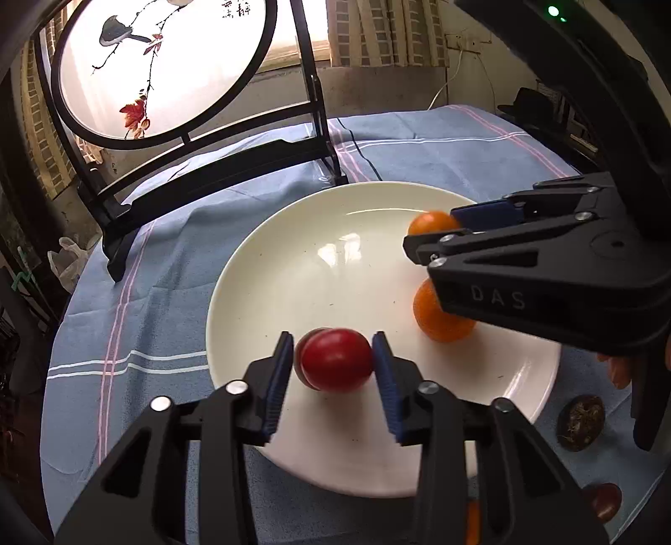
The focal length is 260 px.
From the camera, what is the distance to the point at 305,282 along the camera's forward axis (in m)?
0.21

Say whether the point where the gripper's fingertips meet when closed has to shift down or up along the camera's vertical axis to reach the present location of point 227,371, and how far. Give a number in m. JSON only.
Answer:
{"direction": "down", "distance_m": 0.025}

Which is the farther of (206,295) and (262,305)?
(206,295)

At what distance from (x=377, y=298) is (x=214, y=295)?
0.403 feet

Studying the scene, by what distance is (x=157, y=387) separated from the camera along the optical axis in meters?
0.17

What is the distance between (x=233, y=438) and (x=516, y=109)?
4.365 feet

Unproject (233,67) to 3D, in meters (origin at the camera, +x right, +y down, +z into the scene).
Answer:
(-0.115, -0.242, 0.210)

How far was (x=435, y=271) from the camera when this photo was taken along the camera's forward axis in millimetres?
80

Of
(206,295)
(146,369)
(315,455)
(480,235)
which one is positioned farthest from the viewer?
(206,295)

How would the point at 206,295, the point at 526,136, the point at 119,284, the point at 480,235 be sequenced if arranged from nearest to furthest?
the point at 480,235, the point at 206,295, the point at 119,284, the point at 526,136

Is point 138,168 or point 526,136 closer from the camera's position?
point 138,168

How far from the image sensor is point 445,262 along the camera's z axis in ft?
0.27

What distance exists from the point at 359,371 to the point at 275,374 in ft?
0.14

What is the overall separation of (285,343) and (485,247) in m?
0.09

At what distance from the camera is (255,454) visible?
0.431ft

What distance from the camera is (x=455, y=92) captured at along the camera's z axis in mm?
801

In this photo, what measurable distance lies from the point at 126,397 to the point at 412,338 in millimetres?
241

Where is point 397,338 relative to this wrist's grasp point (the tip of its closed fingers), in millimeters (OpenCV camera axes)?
(45, 8, 40)

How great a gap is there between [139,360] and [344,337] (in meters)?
0.19

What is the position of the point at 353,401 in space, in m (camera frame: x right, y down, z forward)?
(0.013, 0.078, 0.146)

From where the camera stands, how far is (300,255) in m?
0.23

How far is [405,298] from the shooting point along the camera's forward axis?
0.19m

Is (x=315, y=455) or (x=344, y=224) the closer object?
(x=315, y=455)

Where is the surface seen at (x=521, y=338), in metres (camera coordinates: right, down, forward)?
(0.135, 0.044, 0.143)

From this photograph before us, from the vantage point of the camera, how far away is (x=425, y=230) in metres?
0.15

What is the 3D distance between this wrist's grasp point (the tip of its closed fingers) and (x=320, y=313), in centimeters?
6.2

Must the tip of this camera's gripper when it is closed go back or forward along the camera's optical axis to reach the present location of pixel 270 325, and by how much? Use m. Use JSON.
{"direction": "forward", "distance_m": 0.057}
